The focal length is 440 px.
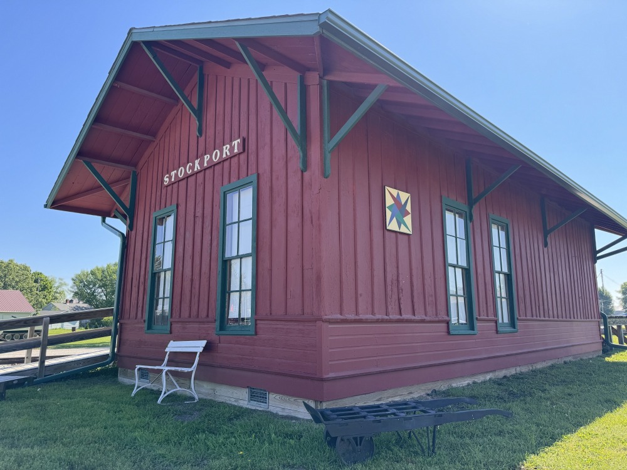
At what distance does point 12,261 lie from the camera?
67.8m

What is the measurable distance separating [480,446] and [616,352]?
1182 centimetres

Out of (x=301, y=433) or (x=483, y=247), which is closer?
(x=301, y=433)

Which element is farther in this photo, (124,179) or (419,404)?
(124,179)

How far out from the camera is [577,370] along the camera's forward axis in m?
8.91

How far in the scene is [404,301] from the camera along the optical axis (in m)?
6.13

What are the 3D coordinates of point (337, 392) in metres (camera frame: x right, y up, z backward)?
(0.26, -1.74, -4.89)

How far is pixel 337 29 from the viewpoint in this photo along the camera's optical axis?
12.7ft

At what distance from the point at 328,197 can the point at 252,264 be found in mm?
1434

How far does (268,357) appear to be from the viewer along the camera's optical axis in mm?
5461

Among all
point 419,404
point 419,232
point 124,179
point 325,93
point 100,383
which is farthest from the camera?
point 124,179

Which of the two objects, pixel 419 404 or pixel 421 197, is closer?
pixel 419 404

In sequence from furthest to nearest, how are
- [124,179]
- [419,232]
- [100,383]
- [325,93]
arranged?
[124,179], [100,383], [419,232], [325,93]

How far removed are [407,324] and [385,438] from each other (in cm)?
210

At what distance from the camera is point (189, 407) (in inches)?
229

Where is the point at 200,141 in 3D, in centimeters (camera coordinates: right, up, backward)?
(-193, 160, -761)

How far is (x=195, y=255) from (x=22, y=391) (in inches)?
142

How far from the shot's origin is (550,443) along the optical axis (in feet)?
13.5

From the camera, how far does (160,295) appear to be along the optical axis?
798 centimetres

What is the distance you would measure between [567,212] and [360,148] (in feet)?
28.6

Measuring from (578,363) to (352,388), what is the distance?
24.9ft

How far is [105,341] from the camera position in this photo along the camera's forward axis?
25.9 meters

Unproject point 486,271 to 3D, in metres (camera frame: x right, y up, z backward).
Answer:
(3.23, -0.68, -8.25)
